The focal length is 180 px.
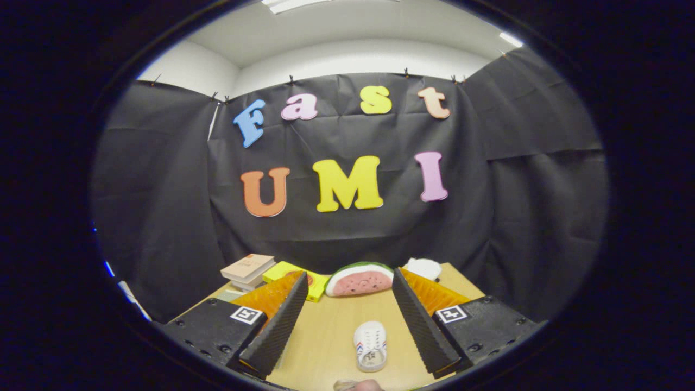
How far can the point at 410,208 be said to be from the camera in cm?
89.1

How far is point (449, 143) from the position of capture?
2.810ft

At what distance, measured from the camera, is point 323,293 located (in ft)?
2.09

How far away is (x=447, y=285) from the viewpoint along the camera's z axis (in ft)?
1.86

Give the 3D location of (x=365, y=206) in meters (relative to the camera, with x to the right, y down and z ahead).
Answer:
(0.068, 0.042, 0.911)

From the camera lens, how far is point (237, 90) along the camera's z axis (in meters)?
1.04

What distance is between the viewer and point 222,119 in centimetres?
97.4

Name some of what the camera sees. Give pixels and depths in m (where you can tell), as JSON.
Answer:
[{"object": "small white shoe", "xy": [370, 345]}, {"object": "watermelon-slice toy", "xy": [359, 279], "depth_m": 0.604}, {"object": "worktop", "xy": [326, 336]}]

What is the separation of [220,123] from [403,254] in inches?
67.34

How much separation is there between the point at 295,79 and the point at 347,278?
4.916 feet

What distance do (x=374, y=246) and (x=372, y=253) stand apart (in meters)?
0.05

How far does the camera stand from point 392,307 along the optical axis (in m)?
0.50

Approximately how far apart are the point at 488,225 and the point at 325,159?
3.580 ft

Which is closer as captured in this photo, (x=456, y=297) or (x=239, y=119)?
(x=456, y=297)

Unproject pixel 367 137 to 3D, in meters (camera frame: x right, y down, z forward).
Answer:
(0.080, -0.388, 0.900)

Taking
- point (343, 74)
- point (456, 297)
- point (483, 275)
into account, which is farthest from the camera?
point (343, 74)

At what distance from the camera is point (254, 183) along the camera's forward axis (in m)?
0.94

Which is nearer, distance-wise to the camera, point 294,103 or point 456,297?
point 456,297
